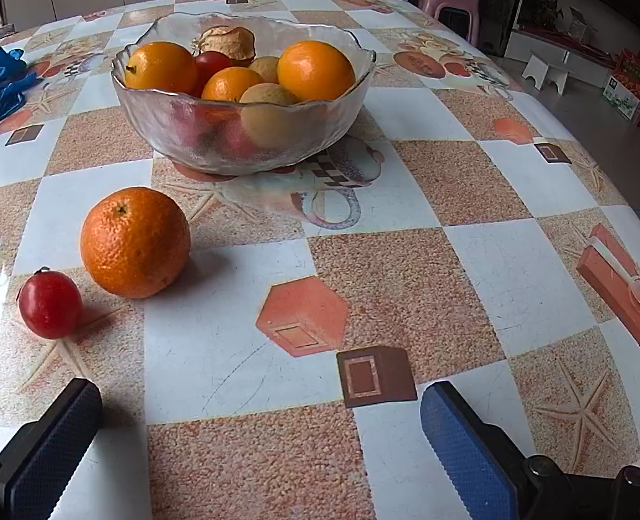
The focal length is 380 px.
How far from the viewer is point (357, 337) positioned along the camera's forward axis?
127 millimetres

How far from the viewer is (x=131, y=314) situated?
0.12 metres

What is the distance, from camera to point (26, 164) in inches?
6.43

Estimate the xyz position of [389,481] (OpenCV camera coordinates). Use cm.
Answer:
(2.3, 6.4, 9.8)

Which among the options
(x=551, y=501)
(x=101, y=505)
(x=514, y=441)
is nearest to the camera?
(x=551, y=501)

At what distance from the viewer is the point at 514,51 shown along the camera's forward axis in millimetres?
1795

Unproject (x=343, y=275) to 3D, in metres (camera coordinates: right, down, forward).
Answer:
(0.009, 0.006, 0.143)

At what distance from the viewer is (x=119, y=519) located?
0.08 m

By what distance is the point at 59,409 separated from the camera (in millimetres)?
75

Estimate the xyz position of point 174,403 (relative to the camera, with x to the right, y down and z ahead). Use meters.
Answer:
(-0.043, 0.044, 0.104)

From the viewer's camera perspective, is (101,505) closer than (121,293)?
Yes

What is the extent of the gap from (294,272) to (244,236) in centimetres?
2.6

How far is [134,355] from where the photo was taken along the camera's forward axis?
0.365ft

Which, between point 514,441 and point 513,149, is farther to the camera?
point 513,149

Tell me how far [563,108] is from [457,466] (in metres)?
2.30

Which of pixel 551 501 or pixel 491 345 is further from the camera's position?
pixel 491 345

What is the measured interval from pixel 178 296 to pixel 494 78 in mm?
302

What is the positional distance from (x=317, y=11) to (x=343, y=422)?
0.41 metres

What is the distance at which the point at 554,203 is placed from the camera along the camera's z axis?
18.7 cm

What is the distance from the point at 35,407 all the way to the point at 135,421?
3.8cm

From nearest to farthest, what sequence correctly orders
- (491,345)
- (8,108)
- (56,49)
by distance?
(491,345), (8,108), (56,49)

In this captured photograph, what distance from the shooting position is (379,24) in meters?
0.34
